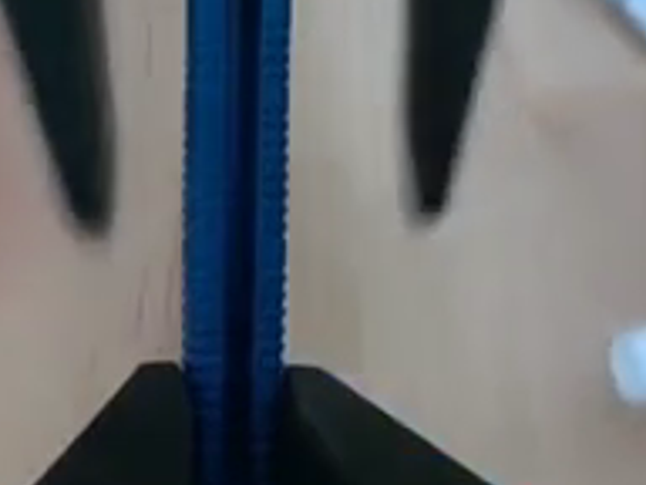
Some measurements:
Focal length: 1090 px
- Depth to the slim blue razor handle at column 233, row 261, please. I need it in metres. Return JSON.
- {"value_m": 0.101}
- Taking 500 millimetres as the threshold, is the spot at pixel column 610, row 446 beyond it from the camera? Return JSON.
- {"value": false}
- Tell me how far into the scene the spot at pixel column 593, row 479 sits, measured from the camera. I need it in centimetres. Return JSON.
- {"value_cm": 24.6}
